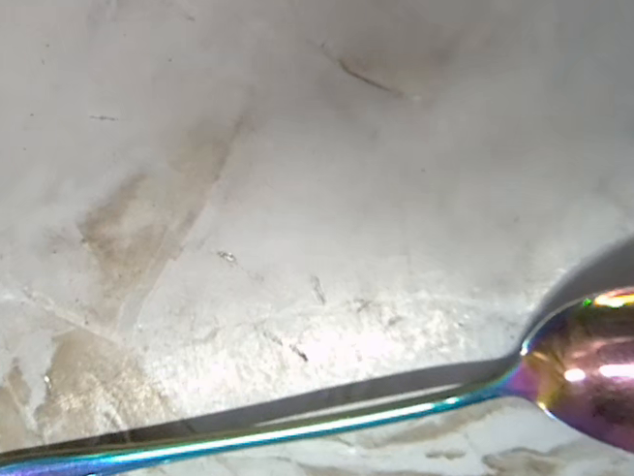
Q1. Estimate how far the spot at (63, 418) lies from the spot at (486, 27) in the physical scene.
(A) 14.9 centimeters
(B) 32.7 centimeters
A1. (A)

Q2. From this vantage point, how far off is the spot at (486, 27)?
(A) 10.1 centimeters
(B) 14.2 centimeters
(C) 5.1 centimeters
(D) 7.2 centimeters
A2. (B)

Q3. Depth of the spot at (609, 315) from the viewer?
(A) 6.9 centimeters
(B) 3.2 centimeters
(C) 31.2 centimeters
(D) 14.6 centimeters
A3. (D)

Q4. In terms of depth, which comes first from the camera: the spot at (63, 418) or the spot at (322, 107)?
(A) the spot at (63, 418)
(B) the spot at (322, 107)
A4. (B)

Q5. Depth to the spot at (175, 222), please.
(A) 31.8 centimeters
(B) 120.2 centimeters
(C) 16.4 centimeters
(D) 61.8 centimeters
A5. (C)

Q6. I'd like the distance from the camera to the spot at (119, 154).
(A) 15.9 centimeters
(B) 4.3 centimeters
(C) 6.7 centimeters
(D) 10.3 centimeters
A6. (A)

